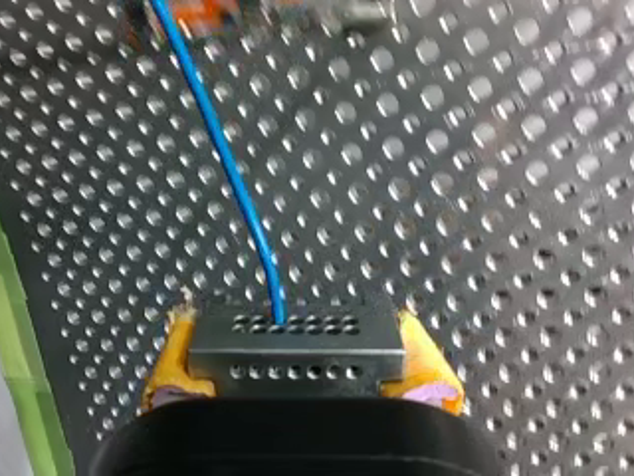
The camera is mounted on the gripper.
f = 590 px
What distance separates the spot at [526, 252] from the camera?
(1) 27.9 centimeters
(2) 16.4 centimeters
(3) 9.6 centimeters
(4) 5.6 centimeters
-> (1) 27.9 centimeters
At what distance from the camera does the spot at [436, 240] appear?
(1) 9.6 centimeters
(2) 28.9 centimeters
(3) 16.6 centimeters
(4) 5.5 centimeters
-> (2) 28.9 centimeters
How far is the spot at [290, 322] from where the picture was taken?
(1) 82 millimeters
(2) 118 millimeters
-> (2) 118 millimeters
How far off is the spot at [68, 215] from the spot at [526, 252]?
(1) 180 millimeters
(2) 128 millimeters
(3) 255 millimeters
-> (3) 255 millimeters
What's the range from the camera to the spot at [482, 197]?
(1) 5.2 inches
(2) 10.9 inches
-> (2) 10.9 inches
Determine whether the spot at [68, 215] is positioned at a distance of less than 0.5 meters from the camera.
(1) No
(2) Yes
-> (2) Yes
